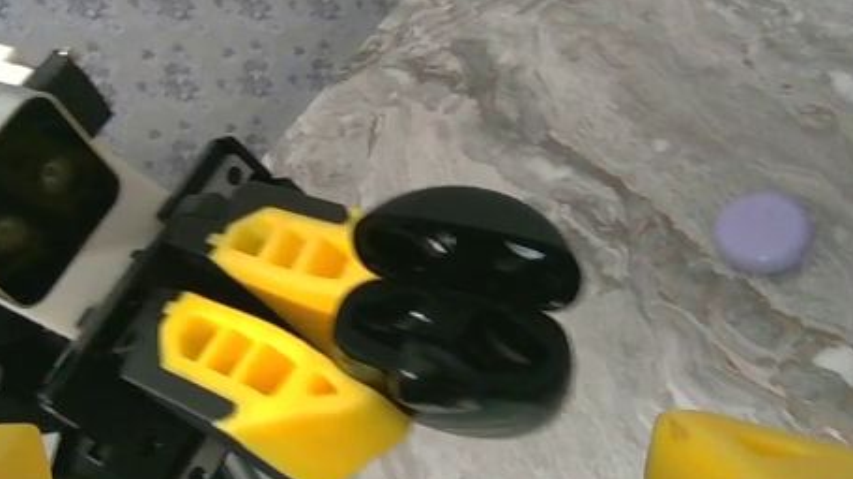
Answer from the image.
Query: If the lilac disc slid sideways at a constant speed, which way, left or right, would get it out of the photo later?
Result: Left.
Query: A gripper heading camera-right to come level with the lilac disc halts here. Which error is this, overshot or stopped short?
Result: Stopped short.
